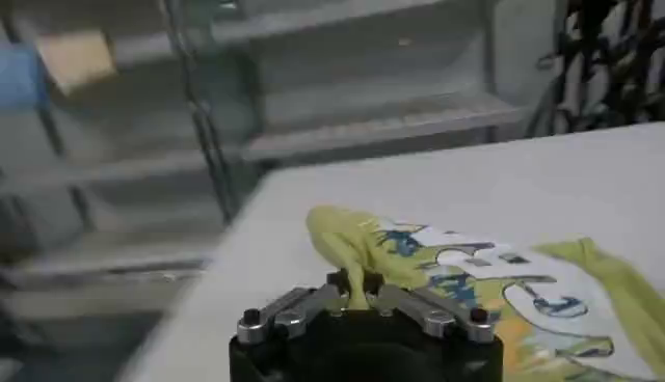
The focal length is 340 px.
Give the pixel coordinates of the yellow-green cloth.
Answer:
[468,291]

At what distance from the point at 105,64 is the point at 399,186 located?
102.4 centimetres

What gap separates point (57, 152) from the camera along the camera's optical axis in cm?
151.6

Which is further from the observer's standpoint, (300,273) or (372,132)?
(372,132)

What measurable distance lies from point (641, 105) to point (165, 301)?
1.729 meters

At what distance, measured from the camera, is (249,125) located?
127.3 centimetres

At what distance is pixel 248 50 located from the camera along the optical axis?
4.291 feet

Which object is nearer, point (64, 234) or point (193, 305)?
point (193, 305)

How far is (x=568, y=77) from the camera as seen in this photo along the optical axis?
113.2 cm

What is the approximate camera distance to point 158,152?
1276mm

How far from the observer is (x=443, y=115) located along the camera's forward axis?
1079 millimetres

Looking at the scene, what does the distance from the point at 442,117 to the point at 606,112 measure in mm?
495

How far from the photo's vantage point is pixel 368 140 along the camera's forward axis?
3.503 ft

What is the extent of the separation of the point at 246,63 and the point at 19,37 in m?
0.935

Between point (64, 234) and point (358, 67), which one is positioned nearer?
point (358, 67)

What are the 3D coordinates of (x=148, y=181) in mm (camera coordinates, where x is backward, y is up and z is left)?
(-1499, 63, 815)

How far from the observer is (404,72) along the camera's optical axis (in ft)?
4.348

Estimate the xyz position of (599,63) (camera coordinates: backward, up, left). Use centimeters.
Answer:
(-101.8, 39.4, -79.4)
